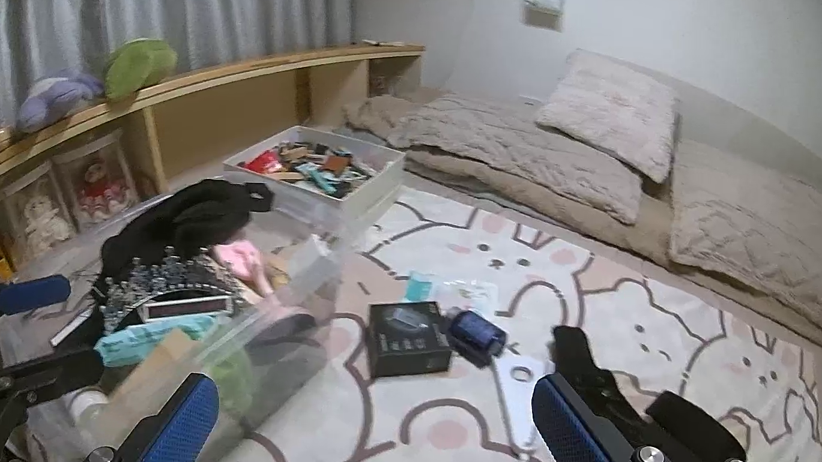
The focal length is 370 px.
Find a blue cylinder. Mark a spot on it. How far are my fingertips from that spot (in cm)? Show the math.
Where the fingertips would meet: pixel (380, 370), depth ≈ 12.9 cm
Blue cylinder: pixel (477, 327), depth ≈ 48.2 cm
Forward = object depth − fingertip depth = 48.2 − 12.9 = 35.3 cm
Right of the fingertips ≈ 13.3 cm
Down from the fingertips ≈ 4.2 cm
Straight-line distance = √(forward² + right² + down²) = √(35.3² + 13.3² + 4.2²) = 38.0 cm
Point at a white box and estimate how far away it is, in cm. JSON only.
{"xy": [368, 193], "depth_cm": 70.4}
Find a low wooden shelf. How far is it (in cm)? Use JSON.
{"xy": [230, 90], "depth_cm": 94.8}
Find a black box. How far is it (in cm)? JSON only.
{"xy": [410, 345], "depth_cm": 45.7}
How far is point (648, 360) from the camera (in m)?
0.457
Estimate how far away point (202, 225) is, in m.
0.392
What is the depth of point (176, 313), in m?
0.312
